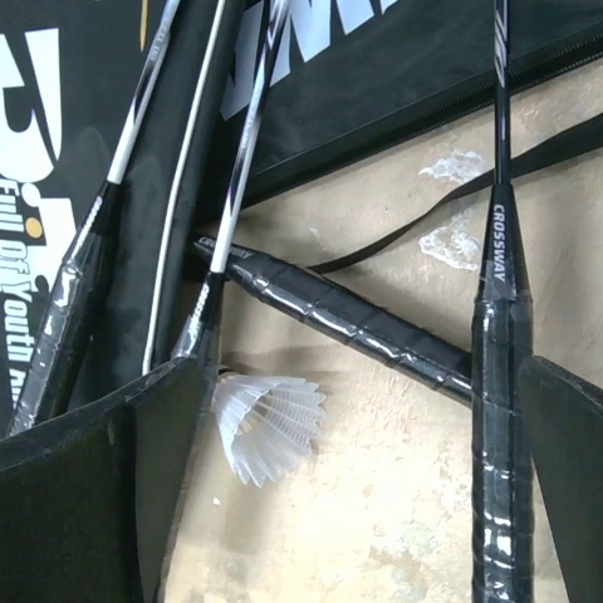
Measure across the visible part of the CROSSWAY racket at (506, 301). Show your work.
Physical size: about 2.2 cm
Endpoints: (476, 301), (530, 301)
Size in pixels = 530 - 476 = 54 px
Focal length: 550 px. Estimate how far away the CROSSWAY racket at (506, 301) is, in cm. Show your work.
Depth = focal length * physical size / size in pixels = 550 * 2.2 / 54 = 22.4 cm
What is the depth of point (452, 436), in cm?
28.3
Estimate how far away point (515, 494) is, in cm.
22.1
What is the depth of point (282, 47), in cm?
28.7
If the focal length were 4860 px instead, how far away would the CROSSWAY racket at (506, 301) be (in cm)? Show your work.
Depth = focal length * physical size / size in pixels = 4860 * 2.2 / 54 = 198.0 cm
